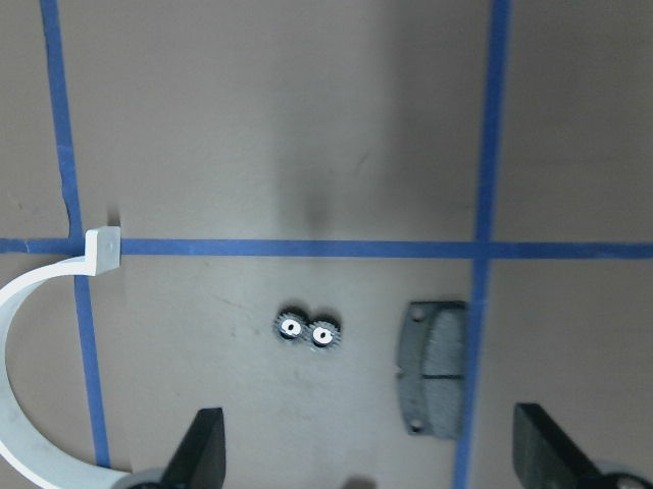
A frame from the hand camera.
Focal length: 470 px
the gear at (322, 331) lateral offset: Left: 1.7 centimeters
